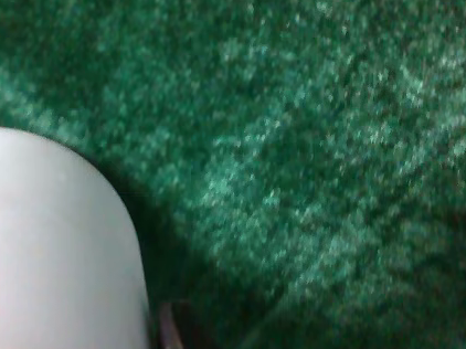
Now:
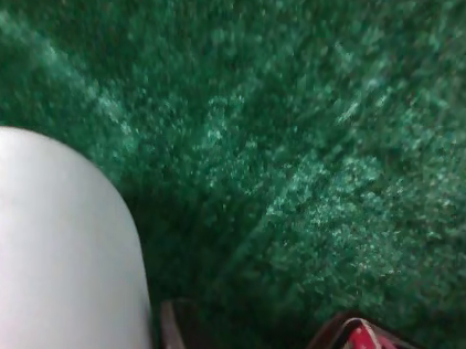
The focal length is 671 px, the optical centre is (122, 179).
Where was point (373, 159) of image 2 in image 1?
[443, 226]
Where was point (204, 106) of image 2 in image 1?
[207, 148]
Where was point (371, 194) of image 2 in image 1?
[436, 272]
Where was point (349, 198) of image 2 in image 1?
[405, 276]
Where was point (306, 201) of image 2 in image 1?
[345, 278]
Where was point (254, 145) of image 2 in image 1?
[276, 201]
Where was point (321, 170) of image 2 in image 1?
[369, 238]
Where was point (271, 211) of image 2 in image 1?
[295, 289]
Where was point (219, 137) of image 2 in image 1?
[226, 190]
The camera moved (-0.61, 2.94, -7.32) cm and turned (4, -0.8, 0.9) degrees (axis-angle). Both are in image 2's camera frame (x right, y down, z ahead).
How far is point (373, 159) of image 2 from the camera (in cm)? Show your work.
Same point in image 1: (443, 226)
Lens distortion: too large to triangulate
Depth by eye ~ 24.3 cm
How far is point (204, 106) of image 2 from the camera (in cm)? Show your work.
Same point in image 1: (207, 148)
Lens distortion: small
Without the rotation = (207, 148) rotated by (-4, 0.8, -0.9) degrees = (216, 193)
Shift in y = 193 - 106 = 87 px
Pixels from centre = 193 - 179 = 14 px
Depth = (focal length * move down - pixels from centre * move ahead) / shift = (671 * 2.94 - 14 * (-7.32)) / 87 = (1972.74 - (-102.48)) / 87 = 2075.22 / 87 = 23.9 cm
